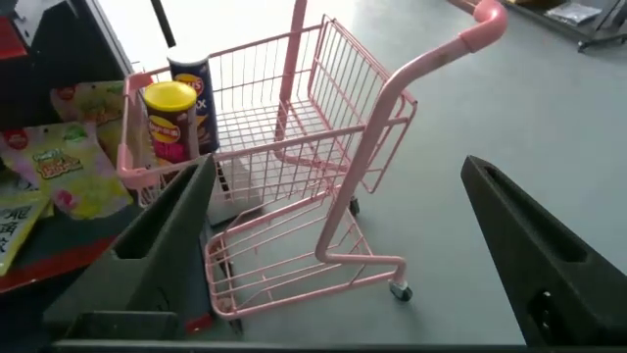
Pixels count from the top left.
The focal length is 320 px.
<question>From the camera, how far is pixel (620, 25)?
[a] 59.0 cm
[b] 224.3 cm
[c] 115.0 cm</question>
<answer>b</answer>
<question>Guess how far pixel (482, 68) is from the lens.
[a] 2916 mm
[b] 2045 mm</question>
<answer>b</answer>
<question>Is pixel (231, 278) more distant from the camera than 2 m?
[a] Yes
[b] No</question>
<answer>b</answer>
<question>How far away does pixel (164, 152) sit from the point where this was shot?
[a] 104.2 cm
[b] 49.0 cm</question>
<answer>b</answer>
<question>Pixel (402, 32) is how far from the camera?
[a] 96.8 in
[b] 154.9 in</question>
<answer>a</answer>
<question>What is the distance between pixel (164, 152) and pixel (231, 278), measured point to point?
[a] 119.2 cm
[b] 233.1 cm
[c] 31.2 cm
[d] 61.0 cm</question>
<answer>d</answer>
